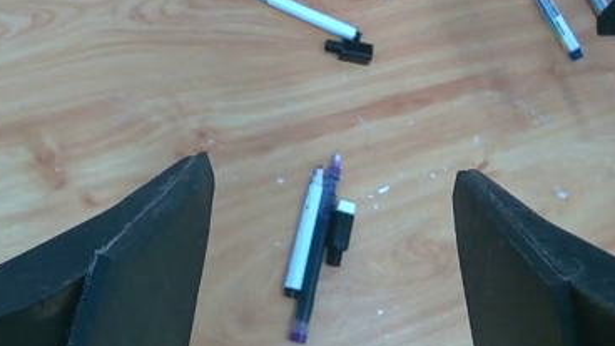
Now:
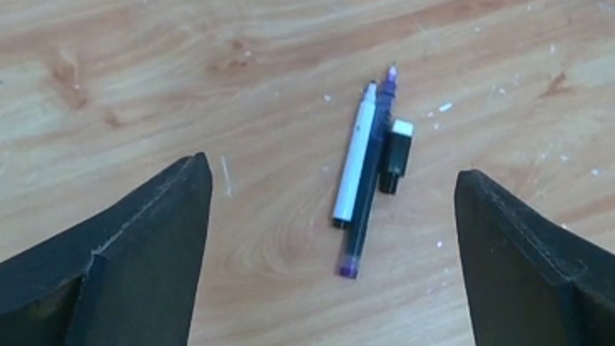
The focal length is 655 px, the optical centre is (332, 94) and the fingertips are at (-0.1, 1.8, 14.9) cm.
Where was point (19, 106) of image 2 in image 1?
[4, 186]
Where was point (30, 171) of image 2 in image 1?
[11, 245]
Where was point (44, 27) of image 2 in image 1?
[30, 117]
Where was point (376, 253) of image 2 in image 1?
[323, 320]
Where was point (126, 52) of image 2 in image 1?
[102, 139]
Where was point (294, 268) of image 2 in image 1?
[249, 334]
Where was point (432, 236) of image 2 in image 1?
[373, 304]
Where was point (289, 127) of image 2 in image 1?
[246, 207]
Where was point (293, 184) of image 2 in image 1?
[248, 258]
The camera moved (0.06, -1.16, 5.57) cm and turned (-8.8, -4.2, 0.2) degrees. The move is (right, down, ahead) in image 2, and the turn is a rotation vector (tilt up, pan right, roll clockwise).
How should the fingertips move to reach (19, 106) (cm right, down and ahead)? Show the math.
Same point in image 1: (4, 186)
Lens distortion: small
With the camera's turn undone = (4, 186) rotated by (8.8, 4.2, -0.2) degrees = (65, 84)
Disparity in x = 65 - 19 = 46 px
Pixels from centre = 65 - 332 = -267 px
Depth = (focal length · move right - pixels from centre · move ahead) / disparity = (655 · 0.06 - (-267) · 5.57) / 46 = (39.3 - (-1487.19)) / 46 = 1526.49 / 46 = 33.2 cm
Right of the camera ≈ -16.1 cm
Down from the camera ≈ 0.6 cm
From the fingertips = (right, down, depth) - fingertips = (-16.1, 0.6, 33.2) - (-0.1, 1.8, 14.9) = (-16.0, -1.2, 18.3) cm
Would closing now pinch that exact spot? no
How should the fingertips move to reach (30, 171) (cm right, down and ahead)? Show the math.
Same point in image 1: (11, 245)
Lens distortion: small
With the camera's turn undone = (11, 245) rotated by (8.8, 4.2, -0.2) degrees = (75, 140)
Disparity in x = 75 - 30 = 45 px
Pixels from centre = 75 - 332 = -257 px
Depth = (focal length · move right - pixels from centre · move ahead) / disparity = (655 · 0.06 - (-257) · 5.57) / 45 = (39.3 - (-1431.49)) / 45 = 1470.79 / 45 = 32.7 cm
Right of the camera = (x - centre x) · depth / focal length = (30 - 332) · 32.7 / 655 = -15.1 cm
Down from the camera = (y - centre y) · depth / focal length = (171 - 94) · 32.7 / 655 = 3.8 cm
From the fingertips = (right, down, depth) - fingertips = (-15.1, 3.8, 32.7) - (-0.1, 1.8, 14.9) = (-15.0, 2.0, 17.8) cm
Would closing now pinch that exact spot? no
